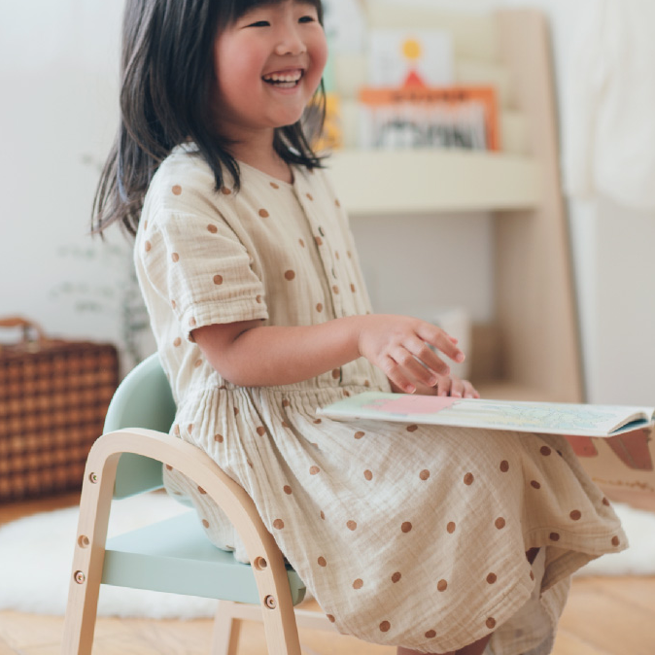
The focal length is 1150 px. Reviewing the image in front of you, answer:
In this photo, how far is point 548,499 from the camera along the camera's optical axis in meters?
1.04

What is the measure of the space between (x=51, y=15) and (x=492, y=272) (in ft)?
4.08

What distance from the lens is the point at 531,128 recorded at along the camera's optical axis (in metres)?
2.76

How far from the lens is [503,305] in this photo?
115 inches

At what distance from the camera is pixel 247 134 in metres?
1.20

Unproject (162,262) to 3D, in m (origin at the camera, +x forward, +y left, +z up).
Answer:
(1.08, 0.15, 0.06)

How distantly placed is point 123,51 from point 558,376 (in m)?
1.77

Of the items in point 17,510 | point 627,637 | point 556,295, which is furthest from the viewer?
point 556,295

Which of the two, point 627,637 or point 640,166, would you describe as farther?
point 640,166

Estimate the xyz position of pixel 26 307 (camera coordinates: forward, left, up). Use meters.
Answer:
(2.61, 0.67, 0.04)

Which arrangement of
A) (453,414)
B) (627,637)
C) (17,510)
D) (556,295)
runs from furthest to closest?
(556,295), (17,510), (627,637), (453,414)

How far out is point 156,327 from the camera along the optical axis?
1162 millimetres

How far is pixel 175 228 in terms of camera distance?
1.05 m

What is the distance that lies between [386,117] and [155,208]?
161 centimetres

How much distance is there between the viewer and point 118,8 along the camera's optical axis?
2513 millimetres

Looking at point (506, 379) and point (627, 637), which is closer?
point (627, 637)

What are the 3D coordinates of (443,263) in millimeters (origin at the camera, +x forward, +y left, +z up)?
(2929, -297, 163)

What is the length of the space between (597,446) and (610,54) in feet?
5.21

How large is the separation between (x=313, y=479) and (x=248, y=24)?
0.44 metres

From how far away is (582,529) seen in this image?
1052mm

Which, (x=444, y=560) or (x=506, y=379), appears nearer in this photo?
(x=444, y=560)

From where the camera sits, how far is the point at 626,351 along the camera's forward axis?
269 cm

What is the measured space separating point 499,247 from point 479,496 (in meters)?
2.00
